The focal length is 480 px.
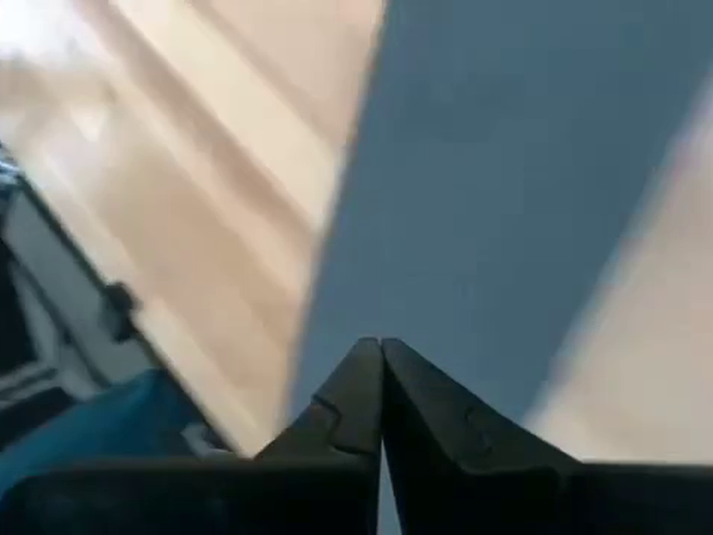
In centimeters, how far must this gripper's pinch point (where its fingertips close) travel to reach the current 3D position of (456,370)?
15.0

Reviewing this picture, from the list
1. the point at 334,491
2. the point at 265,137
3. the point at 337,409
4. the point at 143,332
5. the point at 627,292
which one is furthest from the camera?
the point at 143,332

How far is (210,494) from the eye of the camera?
35 mm

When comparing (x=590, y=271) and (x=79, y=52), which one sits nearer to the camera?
(x=590, y=271)

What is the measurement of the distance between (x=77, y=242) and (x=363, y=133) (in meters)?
0.282

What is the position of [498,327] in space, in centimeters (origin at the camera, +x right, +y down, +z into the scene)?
(6.7, 2.9, 23.1)

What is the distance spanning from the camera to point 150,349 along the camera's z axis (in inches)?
14.85

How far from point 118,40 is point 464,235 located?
0.839 ft

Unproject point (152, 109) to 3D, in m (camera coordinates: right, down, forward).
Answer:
(-0.133, -0.103, 0.307)

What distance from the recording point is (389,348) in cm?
9.6

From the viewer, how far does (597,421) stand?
8.67 inches

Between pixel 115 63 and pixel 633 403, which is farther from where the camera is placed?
pixel 115 63

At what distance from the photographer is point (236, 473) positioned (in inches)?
1.36

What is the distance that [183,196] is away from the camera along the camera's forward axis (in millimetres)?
313

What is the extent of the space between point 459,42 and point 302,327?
175mm

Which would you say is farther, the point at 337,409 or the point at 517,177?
the point at 517,177

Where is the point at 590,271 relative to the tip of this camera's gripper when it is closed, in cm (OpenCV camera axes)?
(9.2, -1.7, 9.6)

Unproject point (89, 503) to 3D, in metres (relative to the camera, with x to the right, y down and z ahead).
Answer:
(-0.020, 0.018, 0.035)

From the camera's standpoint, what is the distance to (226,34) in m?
0.263

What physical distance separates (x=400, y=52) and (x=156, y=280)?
23.8cm

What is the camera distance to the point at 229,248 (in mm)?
305

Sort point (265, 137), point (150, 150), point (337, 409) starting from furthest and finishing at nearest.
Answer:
point (150, 150), point (265, 137), point (337, 409)

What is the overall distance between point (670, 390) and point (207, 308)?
267 mm

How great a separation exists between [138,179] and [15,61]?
0.159m

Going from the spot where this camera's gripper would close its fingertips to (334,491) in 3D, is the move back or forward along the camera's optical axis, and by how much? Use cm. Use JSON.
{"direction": "back", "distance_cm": 7.4}

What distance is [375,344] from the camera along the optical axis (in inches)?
3.91

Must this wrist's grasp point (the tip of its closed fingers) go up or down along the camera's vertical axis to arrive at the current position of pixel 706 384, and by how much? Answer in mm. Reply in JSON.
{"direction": "down", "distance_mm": 28}
